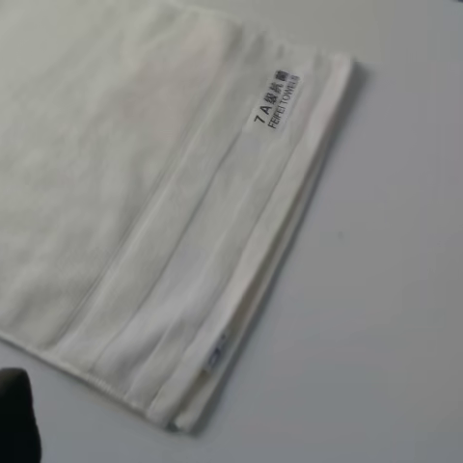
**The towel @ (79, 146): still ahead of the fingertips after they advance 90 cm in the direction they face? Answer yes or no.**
No.

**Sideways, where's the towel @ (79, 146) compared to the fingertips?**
Looks like 13.7 cm to the left.

